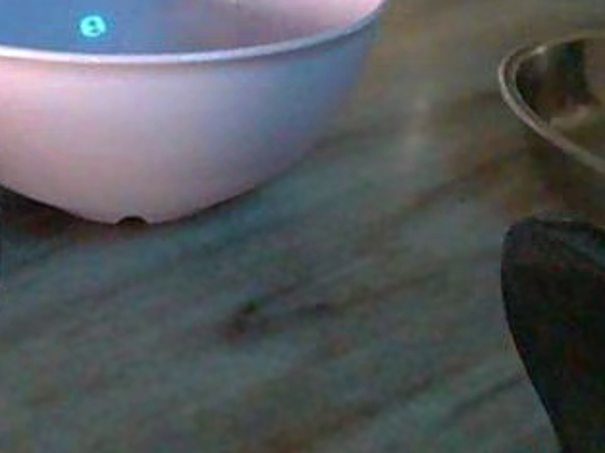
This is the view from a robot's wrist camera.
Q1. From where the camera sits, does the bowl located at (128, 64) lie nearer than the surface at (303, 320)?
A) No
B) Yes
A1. B) Yes

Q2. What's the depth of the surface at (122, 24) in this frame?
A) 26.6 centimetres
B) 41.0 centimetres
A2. A) 26.6 centimetres

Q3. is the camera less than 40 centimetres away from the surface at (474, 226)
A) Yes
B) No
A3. A) Yes

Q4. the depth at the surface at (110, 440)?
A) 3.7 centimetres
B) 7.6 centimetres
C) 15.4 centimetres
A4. C) 15.4 centimetres

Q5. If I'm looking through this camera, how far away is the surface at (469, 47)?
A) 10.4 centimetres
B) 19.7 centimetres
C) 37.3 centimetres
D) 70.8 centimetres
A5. C) 37.3 centimetres

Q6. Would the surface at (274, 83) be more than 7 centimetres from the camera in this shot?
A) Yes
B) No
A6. A) Yes

